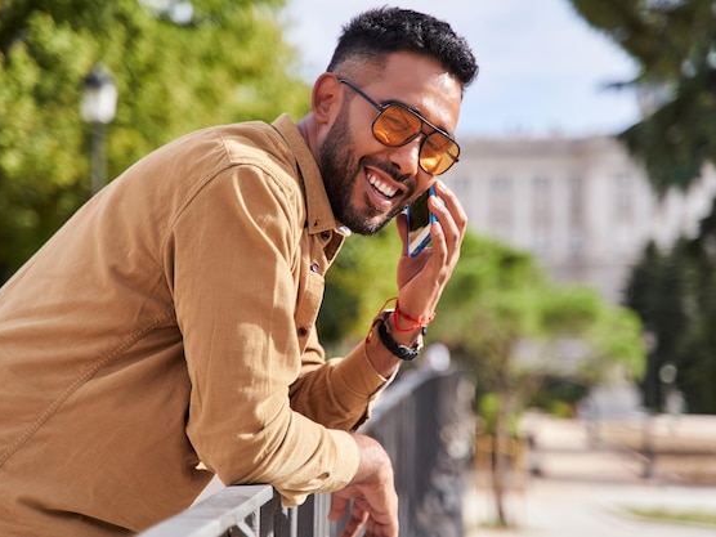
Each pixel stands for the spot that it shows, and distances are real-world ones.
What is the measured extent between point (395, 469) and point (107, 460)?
108 inches

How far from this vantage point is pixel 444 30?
209 cm

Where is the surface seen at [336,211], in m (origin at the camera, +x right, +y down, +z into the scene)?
(-0.04, -0.10, 2.02)

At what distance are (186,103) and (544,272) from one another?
82.2 ft

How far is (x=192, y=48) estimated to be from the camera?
50.0ft

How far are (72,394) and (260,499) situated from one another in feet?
1.12

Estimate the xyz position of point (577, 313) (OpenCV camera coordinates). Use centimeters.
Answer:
(588, 121, 2980)

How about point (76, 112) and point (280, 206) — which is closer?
point (280, 206)

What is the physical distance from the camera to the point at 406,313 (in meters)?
2.35

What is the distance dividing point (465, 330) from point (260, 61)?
1428 centimetres

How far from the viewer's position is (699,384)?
24.5 meters

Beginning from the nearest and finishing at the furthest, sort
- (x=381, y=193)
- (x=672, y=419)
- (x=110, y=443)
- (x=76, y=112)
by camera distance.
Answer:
(x=110, y=443) → (x=381, y=193) → (x=76, y=112) → (x=672, y=419)

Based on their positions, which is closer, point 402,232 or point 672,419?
point 402,232

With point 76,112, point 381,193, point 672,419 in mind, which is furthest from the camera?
point 672,419

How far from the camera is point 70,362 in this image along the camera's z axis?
1764 mm

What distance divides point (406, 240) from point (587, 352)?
2900 cm

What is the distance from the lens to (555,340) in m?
29.9

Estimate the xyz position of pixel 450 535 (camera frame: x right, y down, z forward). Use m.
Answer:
(0.66, 1.92, 8.02)

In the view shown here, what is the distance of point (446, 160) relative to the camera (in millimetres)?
2100

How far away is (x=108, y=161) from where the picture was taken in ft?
47.8

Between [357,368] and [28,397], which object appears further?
[357,368]

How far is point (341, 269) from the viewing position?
1002 inches

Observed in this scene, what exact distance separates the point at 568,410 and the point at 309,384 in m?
53.7
